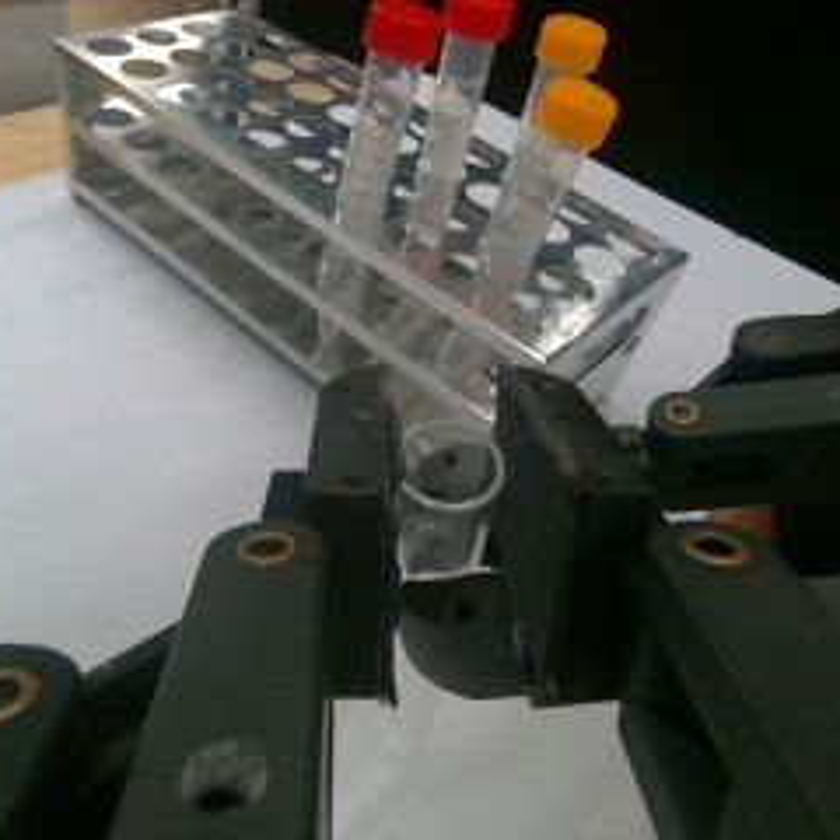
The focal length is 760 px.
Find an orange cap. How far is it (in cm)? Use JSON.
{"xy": [579, 110], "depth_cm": 20.5}
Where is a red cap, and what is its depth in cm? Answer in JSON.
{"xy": [411, 43], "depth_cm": 21.1}
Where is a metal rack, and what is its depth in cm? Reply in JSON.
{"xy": [208, 103], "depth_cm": 28.7}
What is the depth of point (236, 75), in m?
0.310
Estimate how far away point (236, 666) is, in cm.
5.7
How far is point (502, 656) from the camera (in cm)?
9.1
